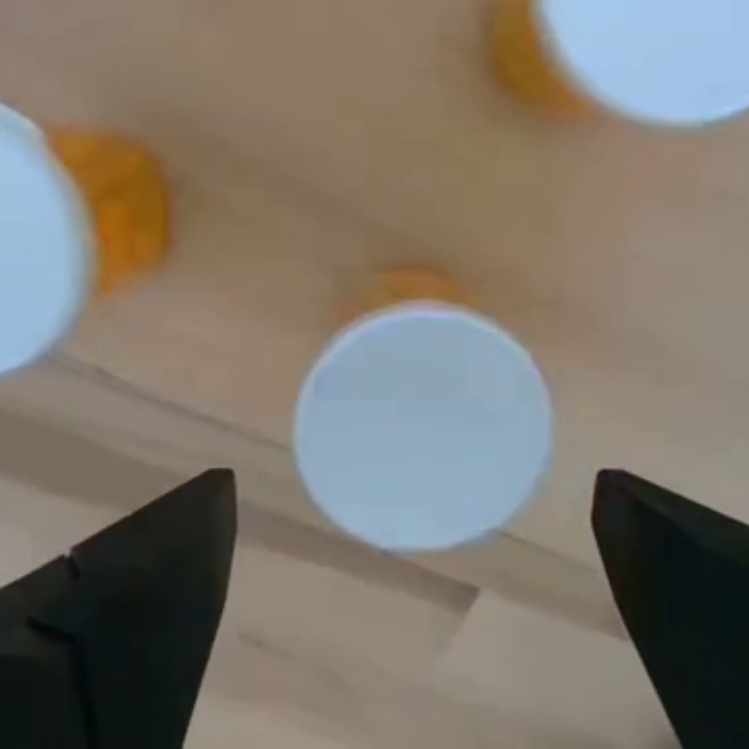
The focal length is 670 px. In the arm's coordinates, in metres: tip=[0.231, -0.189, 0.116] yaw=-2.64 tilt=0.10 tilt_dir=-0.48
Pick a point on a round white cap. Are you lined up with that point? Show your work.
Round white cap: pixel (681, 61)
Where the gripper would land: (422, 462)
Offset right in the picture ≈ 0.036 m
Offset up in the picture ≈ 0.066 m
Picture right, in the arm's axes = (cos(yaw), sin(yaw)) = (cos(-2.64), sin(-2.64)) = (-0.877, -0.481)
Picture up, in the arm's axes = (-sin(yaw), cos(yaw)) = (0.481, -0.877)
Move = offset right * picture right + offset up * picture up = 0.036 * (-0.877, -0.481) + 0.066 * (0.481, -0.877) = (0.000, -0.075) m
Target = tip + move = (0.231, -0.189) + (0.000, -0.075) = (0.231, -0.264) m
Length of the move = sqrt(0.000^2 + (-0.075)^2) = 0.075 m
Lined up (within 0.02 m)? 0.075 >= 0.02, so no
